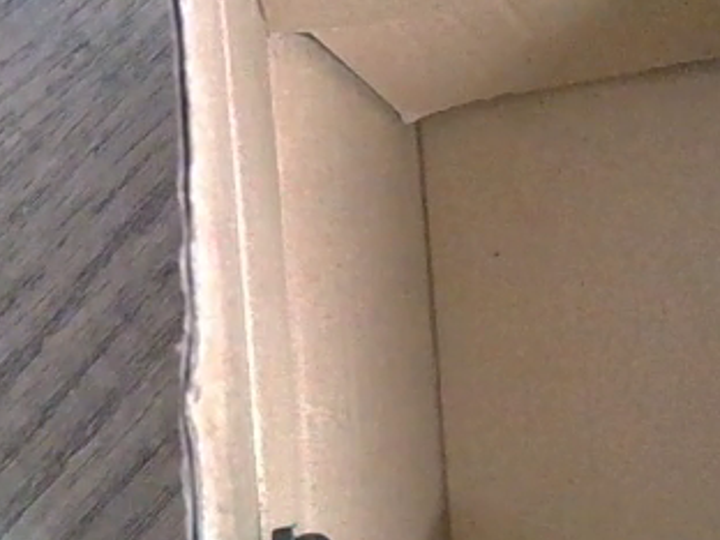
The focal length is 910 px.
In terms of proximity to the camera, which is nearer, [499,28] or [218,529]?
[218,529]

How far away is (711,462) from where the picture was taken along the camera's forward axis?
16.7 centimetres

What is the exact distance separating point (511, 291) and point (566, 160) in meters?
0.030

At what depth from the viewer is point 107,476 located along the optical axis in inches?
7.51

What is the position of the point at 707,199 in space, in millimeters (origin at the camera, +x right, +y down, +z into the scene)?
(62, -13, 170)

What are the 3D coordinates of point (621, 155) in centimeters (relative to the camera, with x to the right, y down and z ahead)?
(5.0, -2.2, 18.3)

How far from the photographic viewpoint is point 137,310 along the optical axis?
19.6 centimetres

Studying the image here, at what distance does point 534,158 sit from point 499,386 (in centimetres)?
4.9

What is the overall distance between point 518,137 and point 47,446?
12.1 centimetres

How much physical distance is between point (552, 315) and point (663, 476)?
0.038 metres

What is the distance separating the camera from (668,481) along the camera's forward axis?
0.171 meters

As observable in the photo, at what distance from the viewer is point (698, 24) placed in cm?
16.5

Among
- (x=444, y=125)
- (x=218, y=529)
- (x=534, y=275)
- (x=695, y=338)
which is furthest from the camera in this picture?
(x=444, y=125)

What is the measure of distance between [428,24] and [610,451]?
8.9 cm

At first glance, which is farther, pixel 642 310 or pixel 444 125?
pixel 444 125

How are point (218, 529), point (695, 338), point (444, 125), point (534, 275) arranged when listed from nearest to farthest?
1. point (218, 529)
2. point (695, 338)
3. point (534, 275)
4. point (444, 125)

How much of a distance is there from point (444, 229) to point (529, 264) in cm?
2.5

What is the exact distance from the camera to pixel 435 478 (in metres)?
0.203

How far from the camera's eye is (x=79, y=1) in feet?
0.642

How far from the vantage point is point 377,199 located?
21.2 cm

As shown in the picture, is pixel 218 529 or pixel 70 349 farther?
pixel 70 349

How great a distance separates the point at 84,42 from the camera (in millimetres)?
195

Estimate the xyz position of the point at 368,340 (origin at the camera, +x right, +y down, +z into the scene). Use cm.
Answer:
(0.1, 1.5, 20.1)
